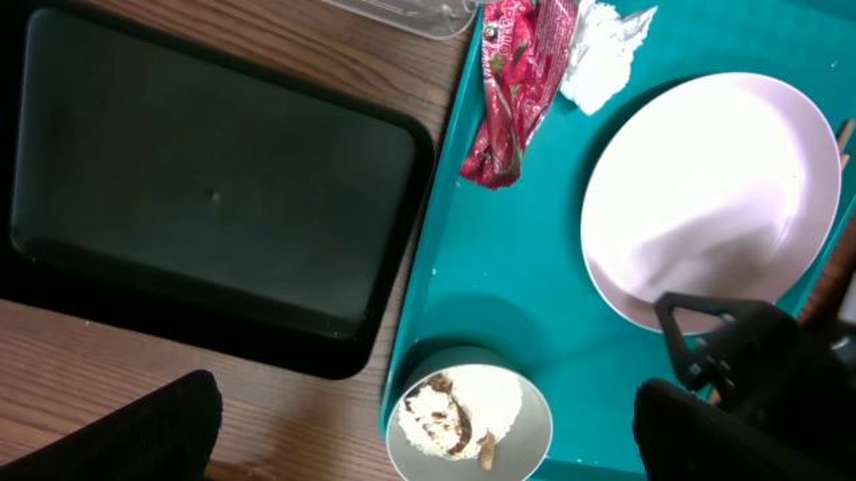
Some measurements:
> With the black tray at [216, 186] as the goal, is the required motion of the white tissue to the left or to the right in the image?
left
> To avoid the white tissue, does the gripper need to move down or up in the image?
down
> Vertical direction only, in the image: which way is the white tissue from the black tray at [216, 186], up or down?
up
